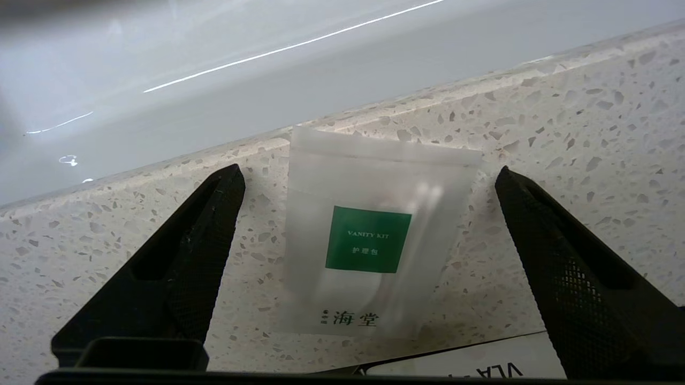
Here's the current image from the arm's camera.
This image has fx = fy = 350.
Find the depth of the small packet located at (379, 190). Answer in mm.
Somewhere near 130 mm.

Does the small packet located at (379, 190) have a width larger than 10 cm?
No

